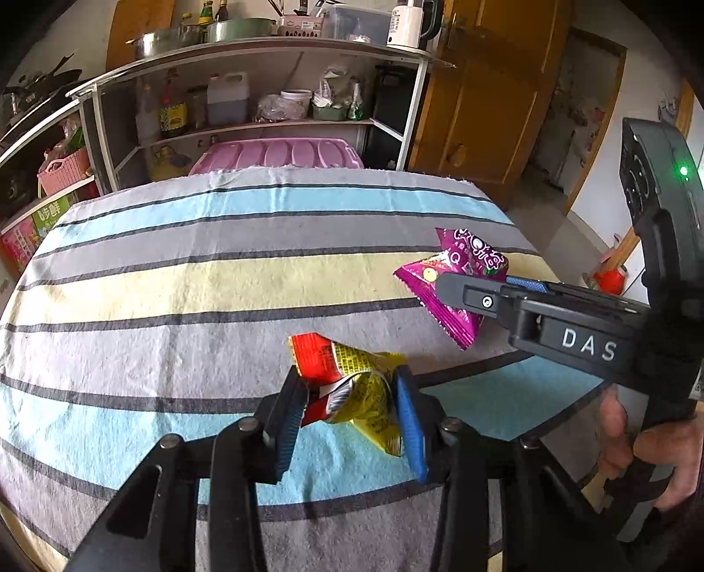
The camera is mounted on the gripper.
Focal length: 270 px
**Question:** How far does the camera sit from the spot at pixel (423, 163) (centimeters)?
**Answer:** 102.4 cm

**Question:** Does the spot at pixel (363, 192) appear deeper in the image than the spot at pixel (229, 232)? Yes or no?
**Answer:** yes

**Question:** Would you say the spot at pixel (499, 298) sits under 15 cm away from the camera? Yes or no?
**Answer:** yes

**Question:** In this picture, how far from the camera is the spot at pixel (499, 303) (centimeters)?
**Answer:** 10.7 cm

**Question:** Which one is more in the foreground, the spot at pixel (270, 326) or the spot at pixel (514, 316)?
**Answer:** the spot at pixel (514, 316)

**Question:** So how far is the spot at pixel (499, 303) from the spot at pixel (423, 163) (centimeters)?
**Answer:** 112.4 cm

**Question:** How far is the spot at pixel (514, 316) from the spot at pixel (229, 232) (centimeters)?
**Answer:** 19.3 cm

